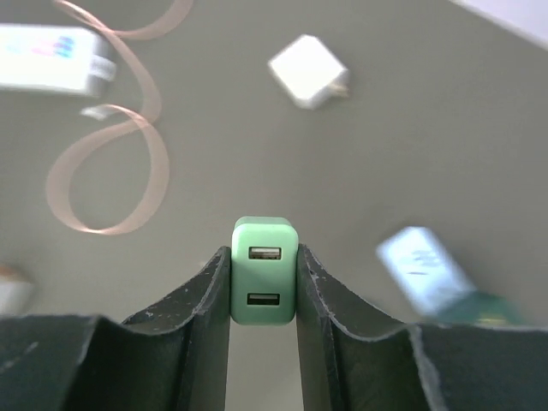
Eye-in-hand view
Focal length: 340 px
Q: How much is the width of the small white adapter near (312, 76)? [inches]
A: 2.4 inches
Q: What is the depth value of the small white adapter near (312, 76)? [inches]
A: 14.1 inches
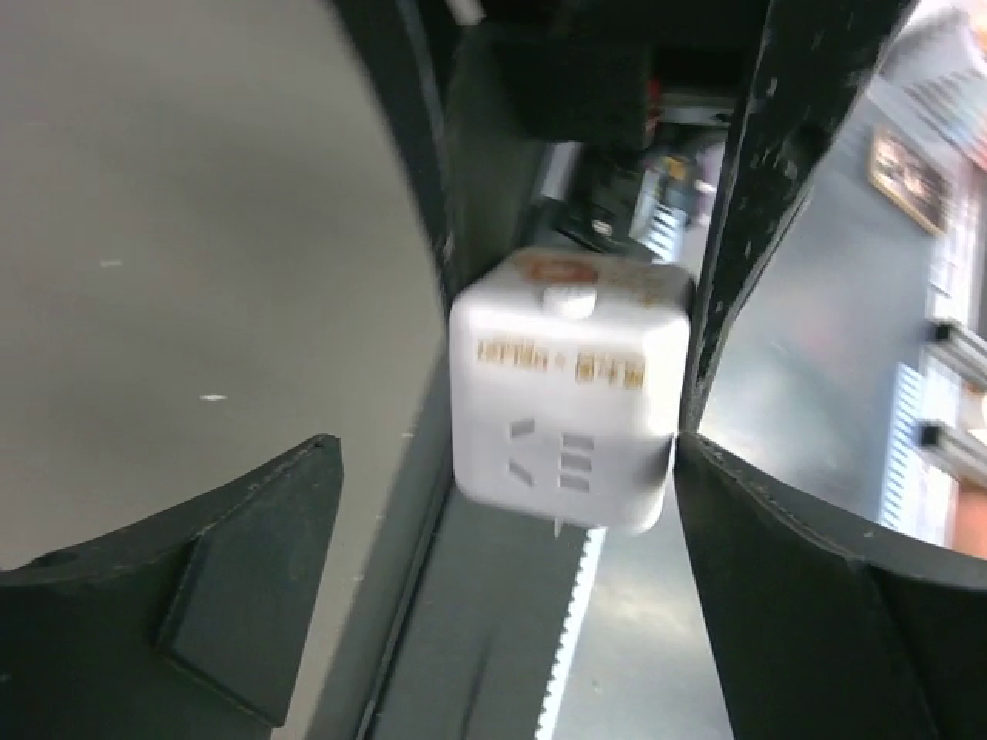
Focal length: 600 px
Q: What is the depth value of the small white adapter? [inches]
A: 5.3 inches
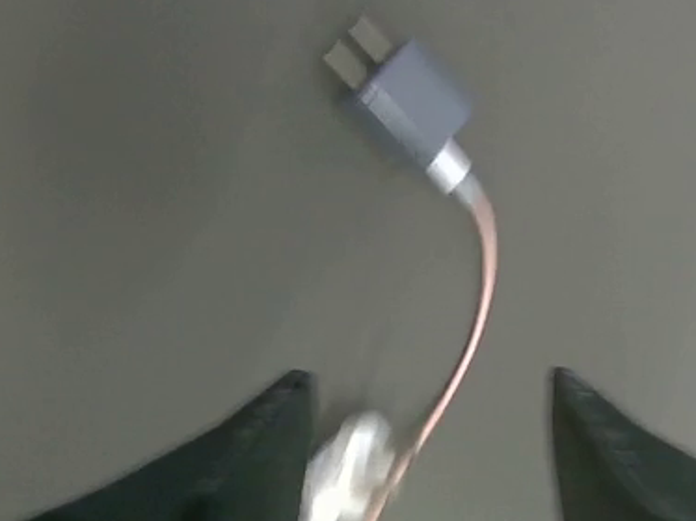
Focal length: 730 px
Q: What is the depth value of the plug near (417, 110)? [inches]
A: 9.6 inches
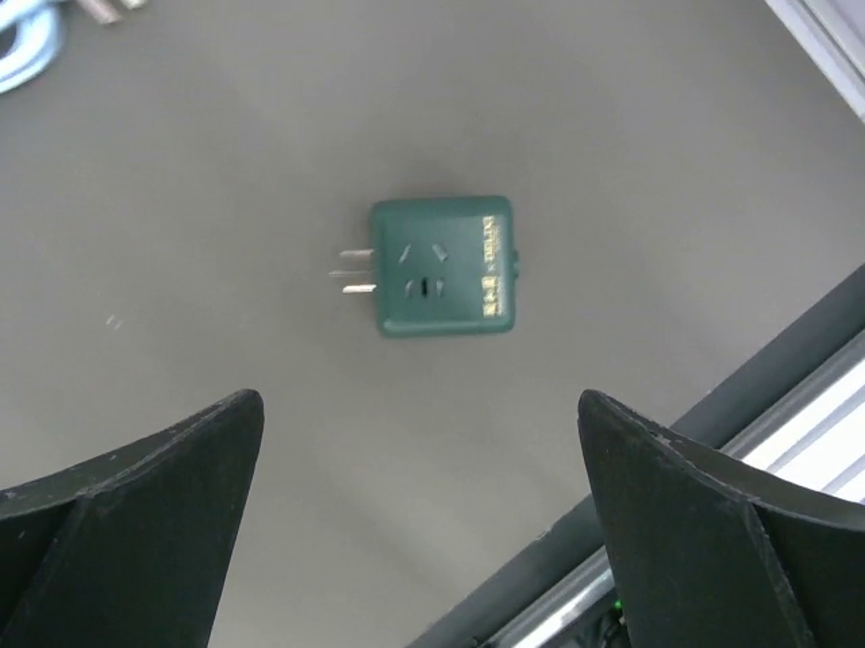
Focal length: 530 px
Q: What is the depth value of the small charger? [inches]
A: 8.3 inches
